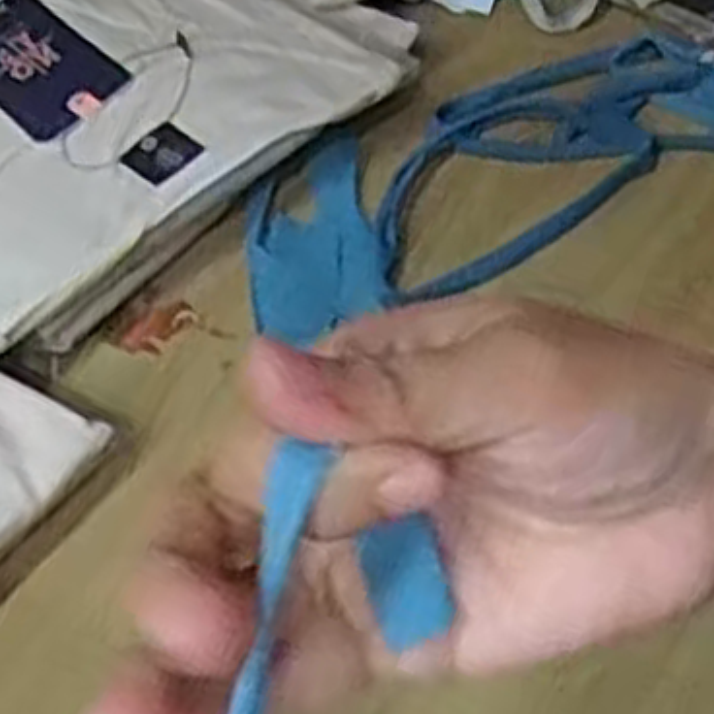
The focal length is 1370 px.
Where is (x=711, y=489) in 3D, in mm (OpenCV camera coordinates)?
(65, 24, 247)

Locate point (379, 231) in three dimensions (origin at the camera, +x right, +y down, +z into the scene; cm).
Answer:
(0.9, -5.1, 55.5)

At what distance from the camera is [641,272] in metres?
0.543

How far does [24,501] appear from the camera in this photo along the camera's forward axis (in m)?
0.472

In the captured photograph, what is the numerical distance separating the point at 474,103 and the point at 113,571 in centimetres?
25.2

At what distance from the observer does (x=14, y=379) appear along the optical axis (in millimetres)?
503

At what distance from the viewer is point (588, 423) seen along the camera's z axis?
229mm

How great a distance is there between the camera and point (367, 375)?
8.61 inches

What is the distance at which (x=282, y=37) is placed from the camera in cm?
56.4

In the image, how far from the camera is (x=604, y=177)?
57.6cm

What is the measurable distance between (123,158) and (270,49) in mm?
80

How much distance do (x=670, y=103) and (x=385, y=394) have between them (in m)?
0.407

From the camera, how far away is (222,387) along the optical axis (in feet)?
1.756

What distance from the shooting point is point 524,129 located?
1.929 feet

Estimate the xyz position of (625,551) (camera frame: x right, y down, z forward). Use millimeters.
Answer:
(48, 35, 245)
